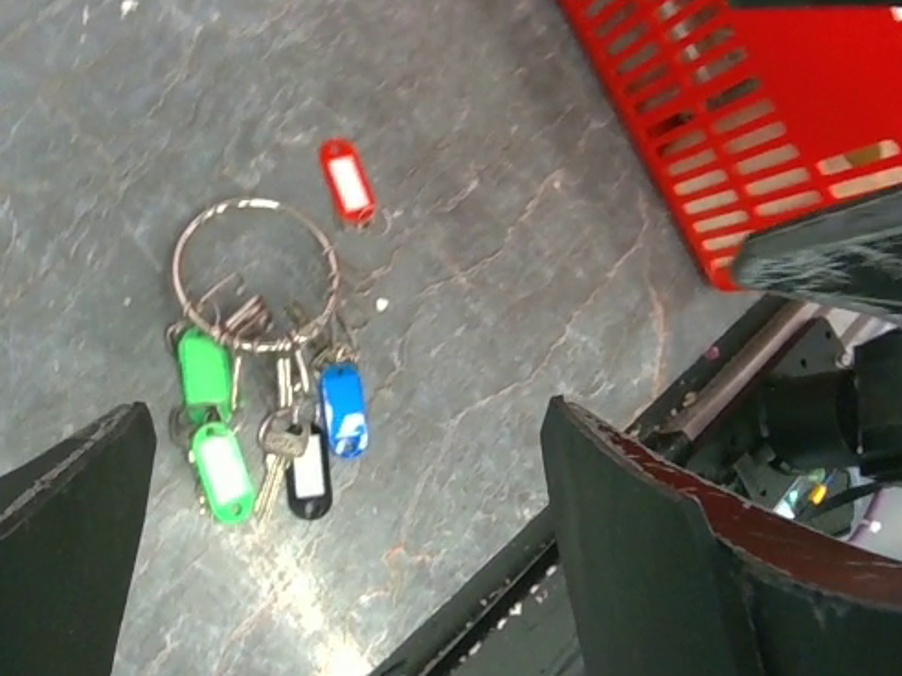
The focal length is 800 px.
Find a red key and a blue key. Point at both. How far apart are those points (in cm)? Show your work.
Red key: at (337, 155), depth ≈ 43.8 cm
Blue key: at (342, 394), depth ≈ 40.8 cm
Offset in the image plane ≈ 12.9 cm
Depth offset = 43.8 - 40.8 = 3.0 cm
Total distance = sqrt(offset in the image plane^2 + depth offset^2) = sqrt(12.9^2 + 3.0^2) = 13.2 cm
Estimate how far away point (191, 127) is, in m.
0.406
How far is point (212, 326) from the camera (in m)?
0.384
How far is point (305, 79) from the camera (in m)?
0.442
